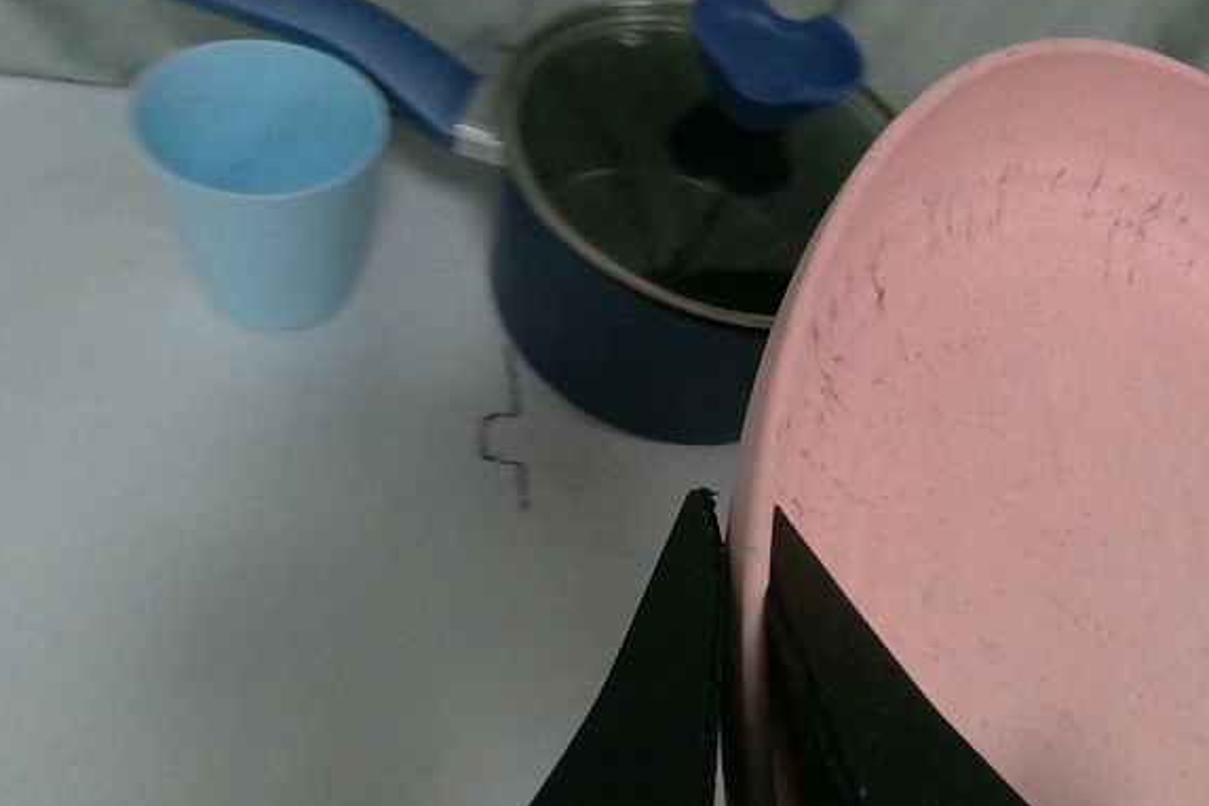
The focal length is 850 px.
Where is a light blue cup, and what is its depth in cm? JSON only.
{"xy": [262, 136], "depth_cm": 30.9}
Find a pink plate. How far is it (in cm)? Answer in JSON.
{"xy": [1030, 416], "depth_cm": 14.8}
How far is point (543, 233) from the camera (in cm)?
27.3
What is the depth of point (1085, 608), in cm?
13.9
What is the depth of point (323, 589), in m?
0.27
